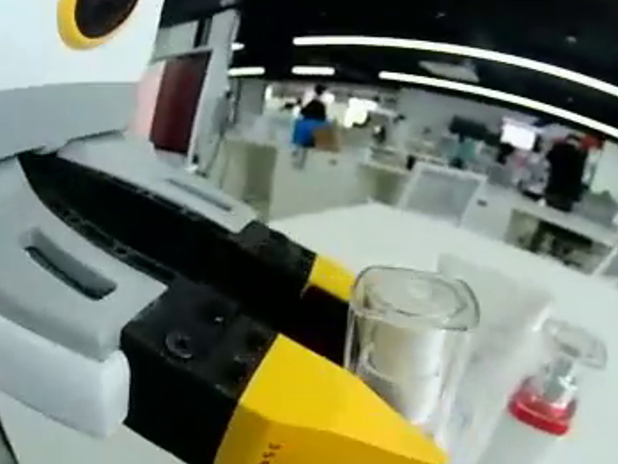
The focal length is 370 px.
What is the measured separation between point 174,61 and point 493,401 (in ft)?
2.76

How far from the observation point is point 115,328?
51 mm

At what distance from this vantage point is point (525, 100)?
3.88 m

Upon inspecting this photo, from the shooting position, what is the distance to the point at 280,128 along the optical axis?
3323mm

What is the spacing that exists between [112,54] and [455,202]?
2037mm

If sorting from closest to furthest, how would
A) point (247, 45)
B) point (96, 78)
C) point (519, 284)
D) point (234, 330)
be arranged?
point (234, 330) → point (96, 78) → point (519, 284) → point (247, 45)

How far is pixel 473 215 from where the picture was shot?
88.40 inches

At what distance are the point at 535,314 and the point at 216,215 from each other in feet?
0.49

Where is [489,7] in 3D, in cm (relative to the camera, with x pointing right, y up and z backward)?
(171.0, 253.4, -316.6)

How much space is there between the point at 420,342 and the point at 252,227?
5.9 cm

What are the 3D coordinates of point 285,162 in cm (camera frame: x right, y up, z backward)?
(-20.0, 58.3, -308.1)

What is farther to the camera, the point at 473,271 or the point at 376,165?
the point at 376,165

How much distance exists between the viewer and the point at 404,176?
8.553ft

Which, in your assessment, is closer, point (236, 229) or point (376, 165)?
point (236, 229)

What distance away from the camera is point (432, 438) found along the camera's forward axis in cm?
7.1

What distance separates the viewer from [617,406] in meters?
0.32

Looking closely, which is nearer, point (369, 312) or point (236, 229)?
point (369, 312)

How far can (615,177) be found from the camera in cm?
356.7

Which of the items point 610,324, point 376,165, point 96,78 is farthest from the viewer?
point 376,165

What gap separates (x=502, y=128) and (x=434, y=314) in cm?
485.1

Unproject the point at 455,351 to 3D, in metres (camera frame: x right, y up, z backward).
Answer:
(0.030, -0.024, -0.069)

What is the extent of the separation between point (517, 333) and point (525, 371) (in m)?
0.03

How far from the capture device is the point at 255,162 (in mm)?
3567
